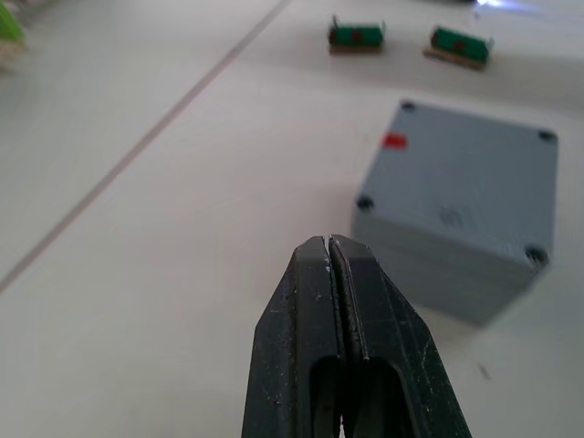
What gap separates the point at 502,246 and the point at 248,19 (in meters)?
0.319

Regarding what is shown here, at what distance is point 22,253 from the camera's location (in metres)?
0.201

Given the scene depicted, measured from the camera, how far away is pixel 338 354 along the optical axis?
5.9cm

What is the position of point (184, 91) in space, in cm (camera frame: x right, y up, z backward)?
(-8.5, 10.1, -28.1)

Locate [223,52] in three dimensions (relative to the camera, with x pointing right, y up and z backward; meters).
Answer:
(-0.061, 0.146, -0.312)

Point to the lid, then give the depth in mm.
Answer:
(460,169), 144 mm

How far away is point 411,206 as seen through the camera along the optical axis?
134 mm

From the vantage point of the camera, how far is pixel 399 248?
0.469 ft

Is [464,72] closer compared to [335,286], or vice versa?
[335,286]

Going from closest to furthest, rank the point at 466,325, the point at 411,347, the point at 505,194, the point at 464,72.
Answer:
the point at 411,347 → the point at 505,194 → the point at 466,325 → the point at 464,72

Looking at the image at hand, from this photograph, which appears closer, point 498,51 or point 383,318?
point 383,318

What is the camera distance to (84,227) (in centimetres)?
20.7

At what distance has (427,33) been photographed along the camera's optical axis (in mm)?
308

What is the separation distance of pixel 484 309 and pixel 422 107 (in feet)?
0.315

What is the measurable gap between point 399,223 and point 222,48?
259 mm

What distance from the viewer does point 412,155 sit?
15.0 cm

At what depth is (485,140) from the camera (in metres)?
0.154
